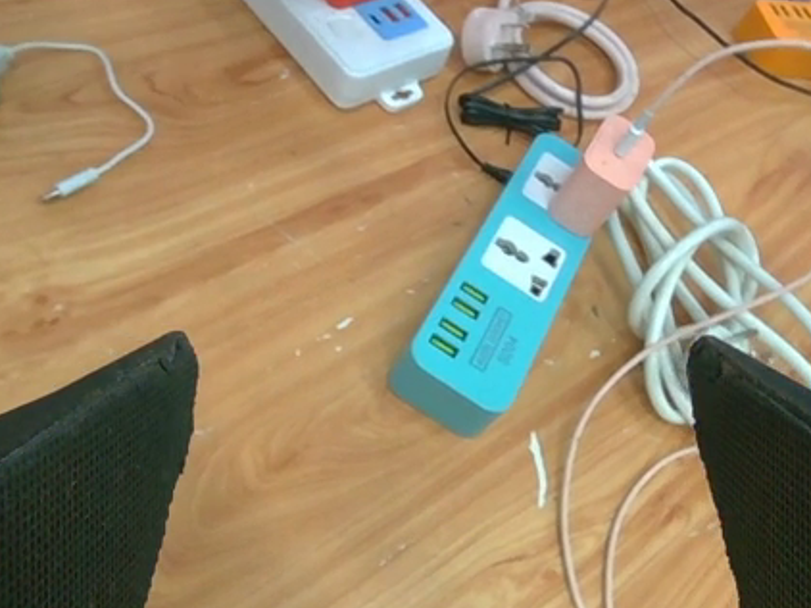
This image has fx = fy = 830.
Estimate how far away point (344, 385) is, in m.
0.356
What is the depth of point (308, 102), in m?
0.442
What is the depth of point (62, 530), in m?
0.097
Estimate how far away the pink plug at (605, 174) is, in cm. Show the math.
Physical size ≈ 5.7 cm
Edge pixels: (569, 230), (636, 129)
Apparent size = √((636 - 569)² + (230 - 129)²) = 121 px
Depth = focal length × physical size / apparent size = 830 × 5.7 / 121 = 39.1 cm
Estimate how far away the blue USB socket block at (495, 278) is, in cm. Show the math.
Physical size ≈ 4.8 cm
Edge pixels: (463, 258), (554, 314)
Apparent size = √((554 - 463)² + (314 - 258)²) = 107 px
Depth = focal length × physical size / apparent size = 830 × 4.8 / 107 = 37.2 cm
